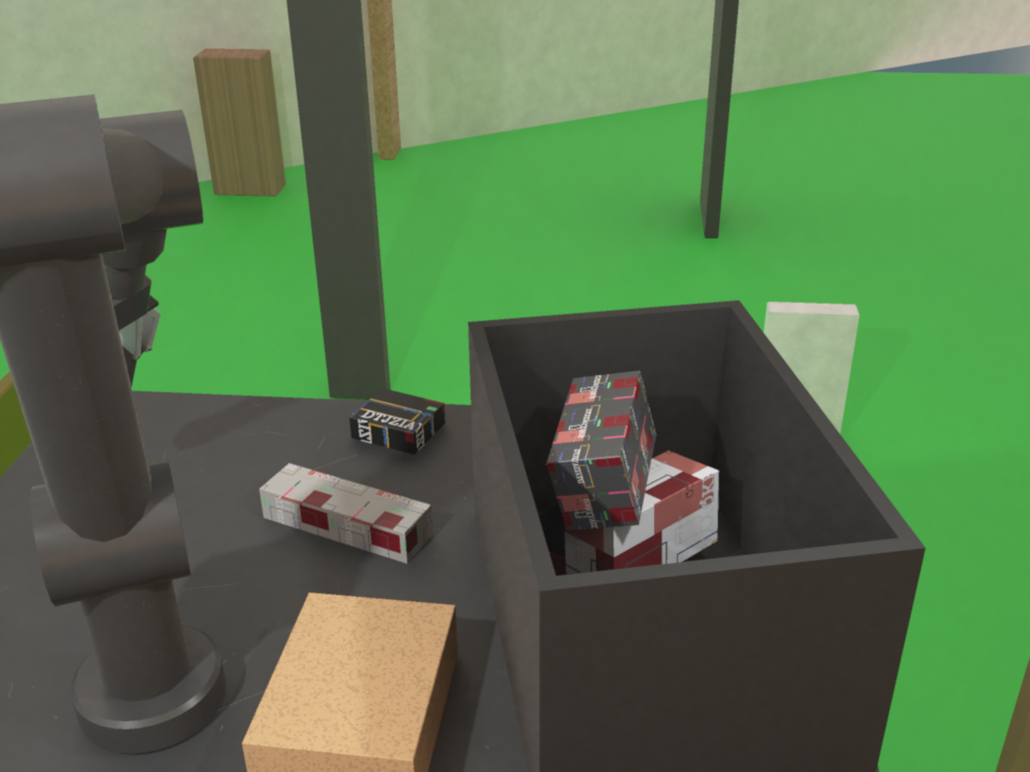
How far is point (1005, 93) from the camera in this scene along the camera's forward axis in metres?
4.982

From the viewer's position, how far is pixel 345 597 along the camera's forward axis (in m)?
0.954

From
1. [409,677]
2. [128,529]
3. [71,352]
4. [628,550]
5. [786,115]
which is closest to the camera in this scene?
[71,352]

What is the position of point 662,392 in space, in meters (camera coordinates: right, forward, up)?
(0.143, 1.093, -0.006)

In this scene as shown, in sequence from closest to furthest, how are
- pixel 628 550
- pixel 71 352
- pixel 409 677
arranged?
1. pixel 71 352
2. pixel 409 677
3. pixel 628 550

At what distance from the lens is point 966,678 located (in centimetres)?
193.4

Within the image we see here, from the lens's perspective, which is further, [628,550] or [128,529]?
[628,550]

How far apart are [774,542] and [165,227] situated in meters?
0.580

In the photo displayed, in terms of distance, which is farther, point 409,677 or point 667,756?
point 409,677

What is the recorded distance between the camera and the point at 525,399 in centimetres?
107.3

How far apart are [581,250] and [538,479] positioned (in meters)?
2.474

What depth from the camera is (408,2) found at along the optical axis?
4156 millimetres

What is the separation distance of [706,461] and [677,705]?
39.7 cm

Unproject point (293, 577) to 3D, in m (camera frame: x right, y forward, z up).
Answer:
(-0.209, 1.064, -0.182)

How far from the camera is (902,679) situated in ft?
6.339

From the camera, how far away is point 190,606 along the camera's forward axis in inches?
40.53

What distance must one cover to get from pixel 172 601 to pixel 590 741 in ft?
1.117

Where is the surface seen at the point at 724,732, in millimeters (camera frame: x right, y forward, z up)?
(150, 806, -249)

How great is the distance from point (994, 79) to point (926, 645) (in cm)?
396.9

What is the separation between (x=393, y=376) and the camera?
2853mm

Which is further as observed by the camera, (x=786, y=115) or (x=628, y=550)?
(x=786, y=115)

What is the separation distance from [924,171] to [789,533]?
3524mm

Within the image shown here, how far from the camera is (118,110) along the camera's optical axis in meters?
3.865
